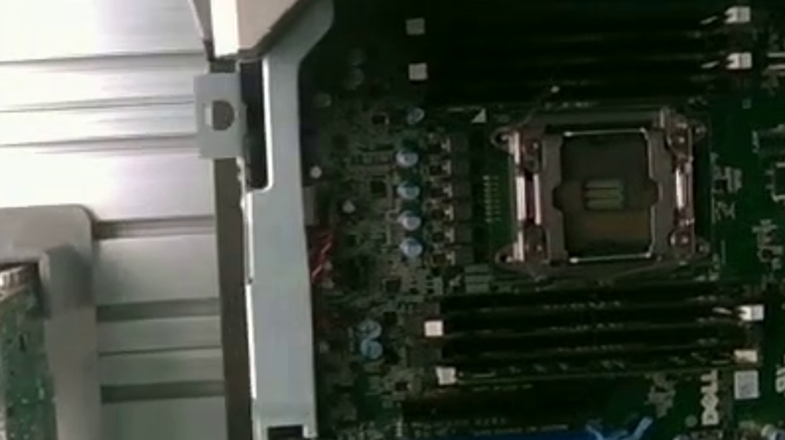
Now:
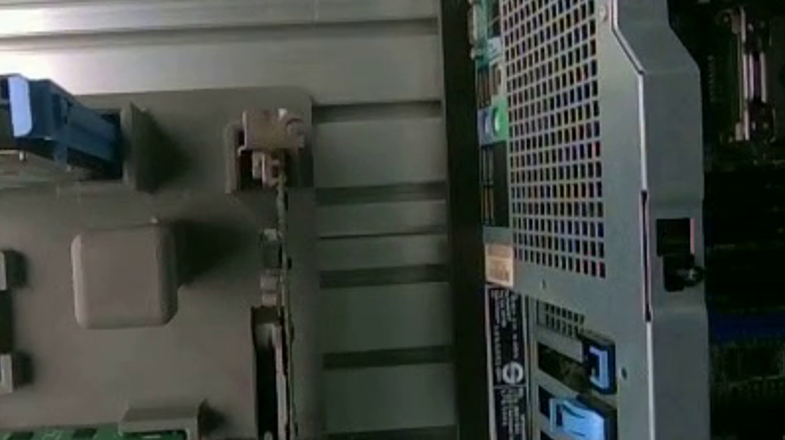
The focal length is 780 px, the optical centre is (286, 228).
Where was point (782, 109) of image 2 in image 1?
[555, 230]
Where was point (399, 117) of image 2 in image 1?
[181, 233]
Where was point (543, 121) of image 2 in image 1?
hidden
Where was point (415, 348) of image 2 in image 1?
out of view
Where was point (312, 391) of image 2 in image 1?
out of view
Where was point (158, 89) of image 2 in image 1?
out of view
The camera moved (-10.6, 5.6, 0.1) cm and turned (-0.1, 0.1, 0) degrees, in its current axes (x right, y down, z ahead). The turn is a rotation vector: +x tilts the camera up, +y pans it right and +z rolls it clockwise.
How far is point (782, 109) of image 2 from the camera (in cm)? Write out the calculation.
Match in image 1: (555, 230)
Lens distortion: small
Without the rotation = (555, 230) rotated by (0.1, -0.1, 0) degrees = (553, 229)
Shift in x = 553 - 782 = -229 px
Pixels from centre = 553 - 286 = 267 px
Depth = (focal length · move right - pixels from centre · move ahead) / shift = (780 · (-10.6) - 267 · 0.1) / (-229) = (-8268 - 26.7) / (-229) = -8294.7 / (-229) = 36.2 cm
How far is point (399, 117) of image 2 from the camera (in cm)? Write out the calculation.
Match in image 1: (181, 233)
Lens distortion: small
Without the rotation = (181, 233) rotated by (0.1, -0.1, 0) degrees = (180, 232)
Shift in x = 180 - 399 = -219 px
Pixels from centre = 180 - 286 = -106 px
Depth = (focal length · move right - pixels from centre · move ahead) / shift = (780 · (-10.6) - (-106) · 0.1) / (-219) = (-8268 - (-10.6)) / (-219) = -8257.4 / (-219) = 37.7 cm
